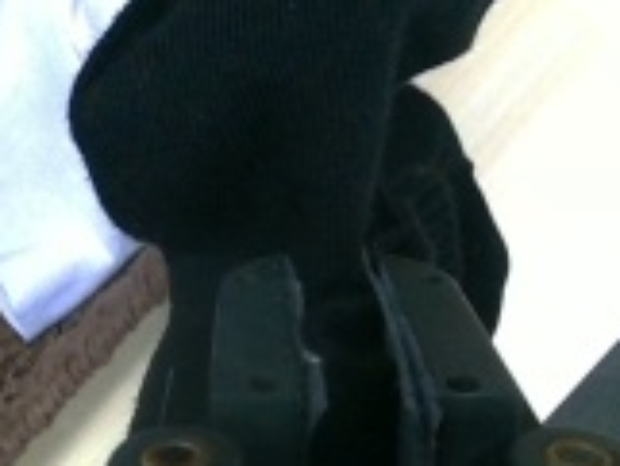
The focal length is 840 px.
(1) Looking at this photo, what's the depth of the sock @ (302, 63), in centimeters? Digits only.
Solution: 10.7
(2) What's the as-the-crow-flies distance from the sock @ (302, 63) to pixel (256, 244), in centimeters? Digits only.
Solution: 3.0
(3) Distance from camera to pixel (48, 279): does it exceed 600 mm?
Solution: No
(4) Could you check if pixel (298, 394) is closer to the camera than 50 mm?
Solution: No
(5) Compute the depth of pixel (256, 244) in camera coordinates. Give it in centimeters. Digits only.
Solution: 12.5
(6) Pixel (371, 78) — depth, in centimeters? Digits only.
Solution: 11.0
